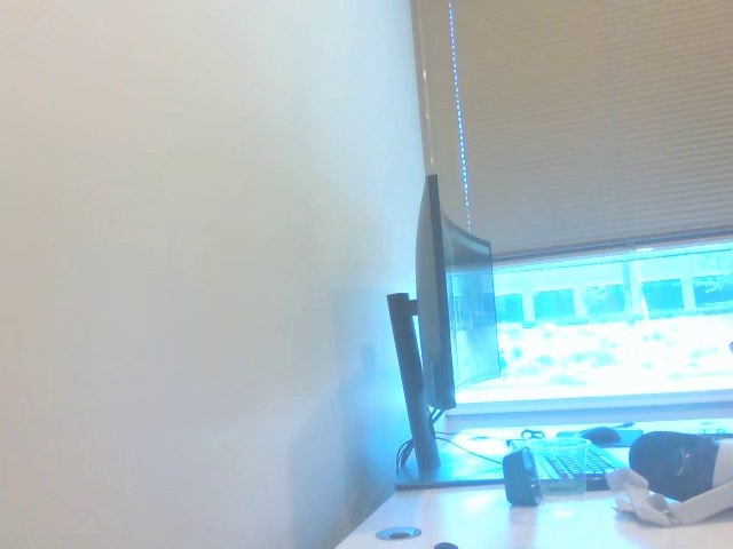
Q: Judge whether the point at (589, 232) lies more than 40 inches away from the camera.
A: Yes.
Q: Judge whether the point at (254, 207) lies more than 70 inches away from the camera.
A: No.
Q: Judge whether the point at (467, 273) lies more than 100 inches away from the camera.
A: No.
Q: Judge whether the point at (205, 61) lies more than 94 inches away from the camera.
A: No.
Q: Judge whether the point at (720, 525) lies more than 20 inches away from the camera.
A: Yes.
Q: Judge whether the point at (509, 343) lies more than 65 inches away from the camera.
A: Yes.
